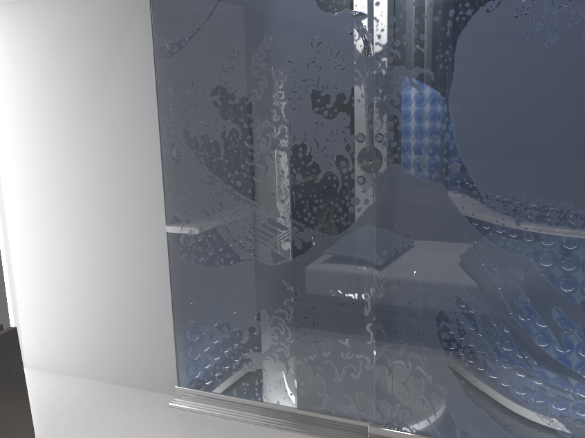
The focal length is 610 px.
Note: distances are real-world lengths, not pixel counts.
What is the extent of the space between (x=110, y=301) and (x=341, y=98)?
1636 millimetres

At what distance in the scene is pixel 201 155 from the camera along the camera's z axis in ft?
9.11

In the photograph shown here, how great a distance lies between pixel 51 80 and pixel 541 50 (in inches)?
89.1

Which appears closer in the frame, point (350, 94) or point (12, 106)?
point (350, 94)

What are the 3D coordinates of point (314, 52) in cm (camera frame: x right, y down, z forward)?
(9, -67, 248)

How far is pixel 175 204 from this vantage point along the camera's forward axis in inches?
114

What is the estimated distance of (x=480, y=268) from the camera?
236cm

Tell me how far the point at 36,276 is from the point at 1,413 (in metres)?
1.66

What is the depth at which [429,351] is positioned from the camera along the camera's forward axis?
8.21 ft

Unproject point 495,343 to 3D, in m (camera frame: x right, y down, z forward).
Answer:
(0.79, 0.48, 2.39)

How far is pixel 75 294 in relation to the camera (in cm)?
328

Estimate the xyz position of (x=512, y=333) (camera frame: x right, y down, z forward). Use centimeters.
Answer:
(84, 44, 236)

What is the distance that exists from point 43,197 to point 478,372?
2.32 meters

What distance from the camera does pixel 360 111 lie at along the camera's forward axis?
8.04 ft

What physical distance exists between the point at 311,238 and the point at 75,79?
1427 millimetres

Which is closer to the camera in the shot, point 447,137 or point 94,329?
point 447,137

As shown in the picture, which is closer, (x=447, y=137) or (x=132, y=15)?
(x=447, y=137)

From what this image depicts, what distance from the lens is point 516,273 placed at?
90.8 inches

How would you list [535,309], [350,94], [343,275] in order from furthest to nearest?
[343,275]
[350,94]
[535,309]

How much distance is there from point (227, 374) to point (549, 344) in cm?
146

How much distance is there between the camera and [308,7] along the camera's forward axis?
245 centimetres

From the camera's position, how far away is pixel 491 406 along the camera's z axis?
2.44 meters

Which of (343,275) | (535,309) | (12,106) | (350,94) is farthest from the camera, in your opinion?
(12,106)
